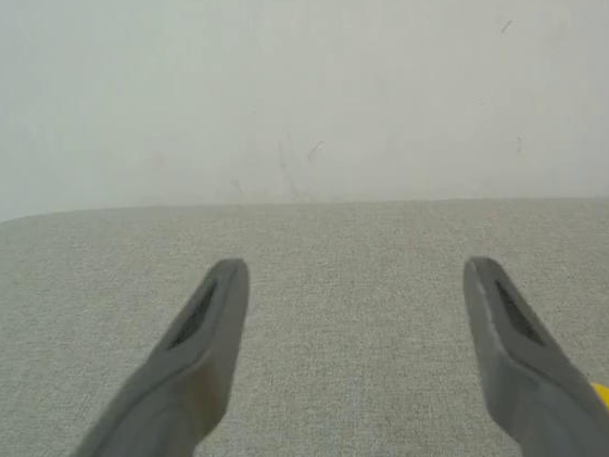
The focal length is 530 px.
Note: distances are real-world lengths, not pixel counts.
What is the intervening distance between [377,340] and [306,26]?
1.163 ft

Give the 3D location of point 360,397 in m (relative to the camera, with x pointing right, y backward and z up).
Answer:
(0.026, -0.256, -0.079)

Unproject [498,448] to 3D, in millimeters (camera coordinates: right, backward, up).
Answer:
(81, -221, -93)

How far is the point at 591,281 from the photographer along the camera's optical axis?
0.304 meters

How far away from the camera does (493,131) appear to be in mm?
565

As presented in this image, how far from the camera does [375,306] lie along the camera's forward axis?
31.2 cm

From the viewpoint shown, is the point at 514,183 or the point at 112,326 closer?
the point at 112,326

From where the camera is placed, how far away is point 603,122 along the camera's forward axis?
21.35 inches

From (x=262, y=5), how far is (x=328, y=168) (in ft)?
0.624

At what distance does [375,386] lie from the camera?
0.853 ft

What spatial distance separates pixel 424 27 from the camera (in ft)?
1.674

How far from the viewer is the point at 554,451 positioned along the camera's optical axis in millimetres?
63

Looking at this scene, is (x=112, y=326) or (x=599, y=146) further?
(x=599, y=146)

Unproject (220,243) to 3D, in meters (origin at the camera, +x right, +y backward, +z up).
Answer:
(-0.062, -0.410, -0.011)

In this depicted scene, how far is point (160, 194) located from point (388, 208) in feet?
1.115

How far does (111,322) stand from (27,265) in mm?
131

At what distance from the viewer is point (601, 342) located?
26.1cm

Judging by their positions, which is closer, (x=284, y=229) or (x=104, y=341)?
(x=104, y=341)

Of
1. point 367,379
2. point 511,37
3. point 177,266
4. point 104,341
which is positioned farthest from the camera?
point 511,37

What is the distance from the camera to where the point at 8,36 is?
0.570m

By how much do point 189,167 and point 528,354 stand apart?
593mm

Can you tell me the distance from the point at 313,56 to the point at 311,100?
0.048 m

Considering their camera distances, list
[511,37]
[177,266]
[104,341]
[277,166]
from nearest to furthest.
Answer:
1. [104,341]
2. [177,266]
3. [511,37]
4. [277,166]
